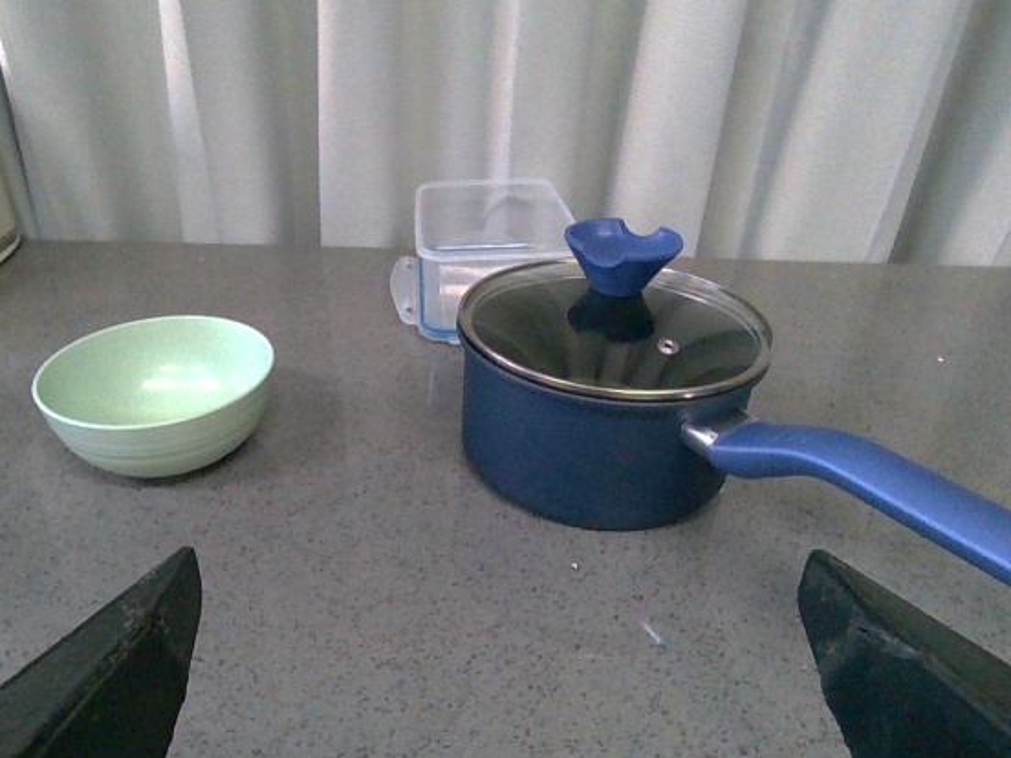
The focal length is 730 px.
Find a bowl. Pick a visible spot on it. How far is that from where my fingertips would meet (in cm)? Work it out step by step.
Where the fingertips would meet: pixel (483, 568), depth ≈ 10.0 cm
Bowl: pixel (151, 396), depth ≈ 48.2 cm
Forward = object depth - fingertip depth = 48.2 - 10.0 = 38.2 cm
Right of the fingertips ≈ -19.0 cm
Down from the fingertips ≈ -2.8 cm
Straight-line distance = √(forward² + right² + down²) = √(38.2² + (-19.0)² + (-2.8)²) = 42.8 cm
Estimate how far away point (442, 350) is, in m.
0.57
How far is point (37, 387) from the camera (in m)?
0.40
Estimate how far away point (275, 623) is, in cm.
33.5
